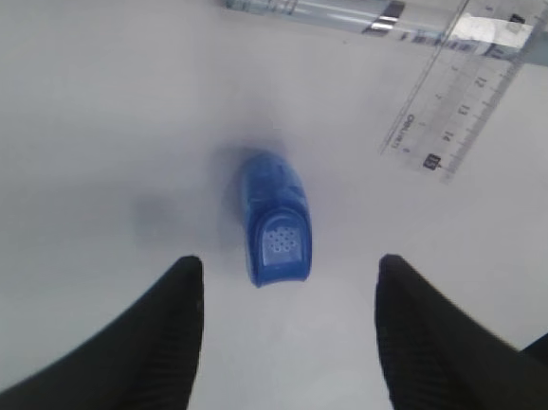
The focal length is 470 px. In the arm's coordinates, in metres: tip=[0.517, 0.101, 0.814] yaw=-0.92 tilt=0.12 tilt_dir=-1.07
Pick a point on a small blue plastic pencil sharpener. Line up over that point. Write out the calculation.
Small blue plastic pencil sharpener: at (274, 230)
Going straight down, the gripper lands at: (284, 257)
Offset right in the picture: about -0.003 m
Offset up in the picture: about 0.009 m
Picture right, in the arm's axes = (cos(yaw), sin(yaw)) = (cos(-0.92), sin(-0.92)) = (0.606, -0.796)
Picture up, in the arm's axes = (-sin(yaw), cos(yaw)) = (0.796, 0.606)
Move = offset right * picture right + offset up * picture up = -0.003 * (0.606, -0.796) + 0.009 * (0.796, 0.606) = (0.005, 0.008) m
Target = tip + move = (0.517, 0.101) + (0.005, 0.008) = (0.522, 0.109) m
Distance to move = sqrt(0.005^2 + 0.008^2) = 0.009 m
Lined up to begin with (within 0.02 m)? 0.009 < 0.02, so yes
